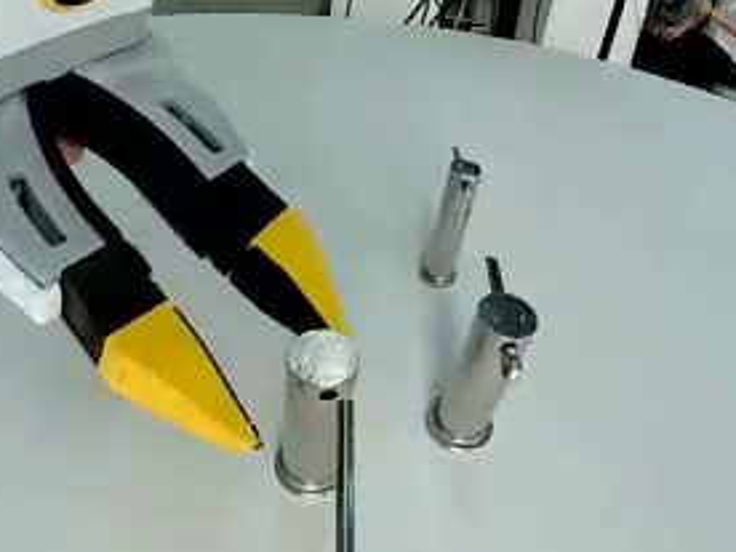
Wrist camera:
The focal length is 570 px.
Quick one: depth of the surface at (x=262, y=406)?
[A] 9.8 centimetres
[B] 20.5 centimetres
[B] 20.5 centimetres
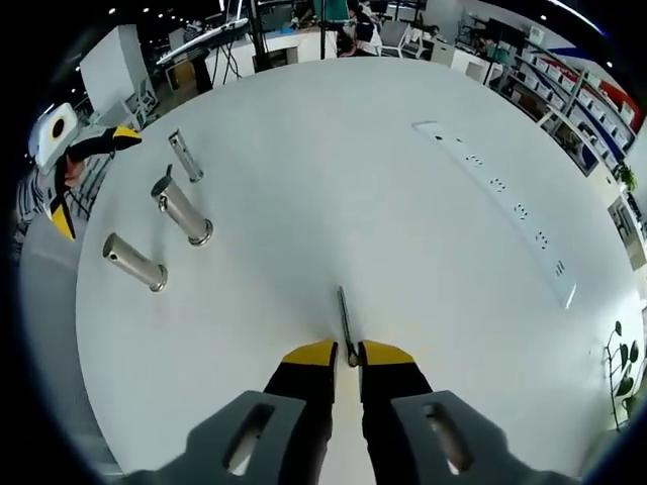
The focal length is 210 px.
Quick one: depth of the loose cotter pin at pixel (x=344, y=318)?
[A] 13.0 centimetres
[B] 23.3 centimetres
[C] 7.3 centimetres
[A] 13.0 centimetres
